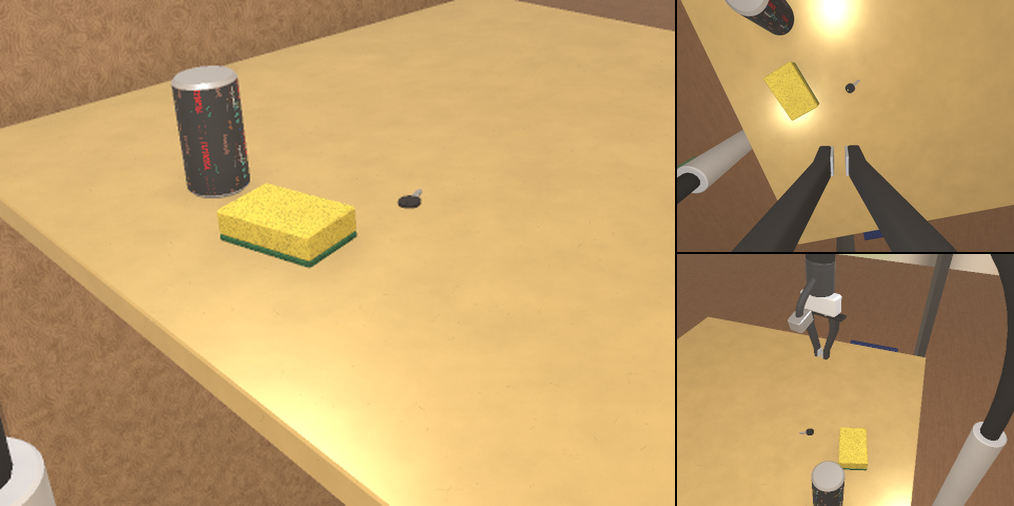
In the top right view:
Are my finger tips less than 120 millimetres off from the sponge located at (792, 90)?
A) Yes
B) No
B
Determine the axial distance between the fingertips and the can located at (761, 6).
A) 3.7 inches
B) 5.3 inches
B
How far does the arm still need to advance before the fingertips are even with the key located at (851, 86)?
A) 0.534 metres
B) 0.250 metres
B
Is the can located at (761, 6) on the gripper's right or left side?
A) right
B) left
B
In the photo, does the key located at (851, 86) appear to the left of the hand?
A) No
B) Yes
A
